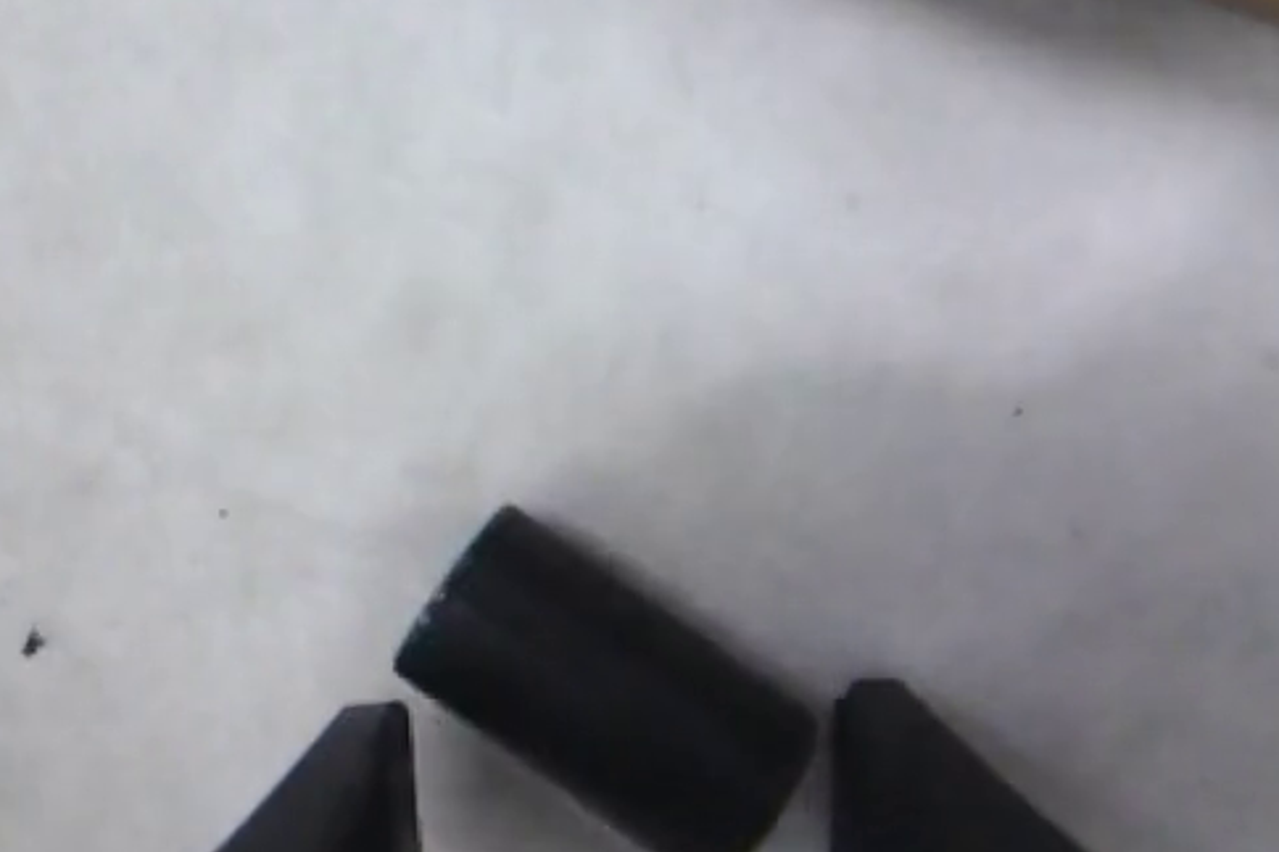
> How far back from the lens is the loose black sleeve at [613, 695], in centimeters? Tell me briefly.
The loose black sleeve at [613, 695] appears at a camera distance of 11.2 centimeters.
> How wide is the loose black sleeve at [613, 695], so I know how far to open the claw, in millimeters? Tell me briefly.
To fit around the loose black sleeve at [613, 695], the fingers should spread 18 millimeters.
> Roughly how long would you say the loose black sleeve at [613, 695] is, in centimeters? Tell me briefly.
The longest side of the loose black sleeve at [613, 695] is approximately 3.5 centimeters.
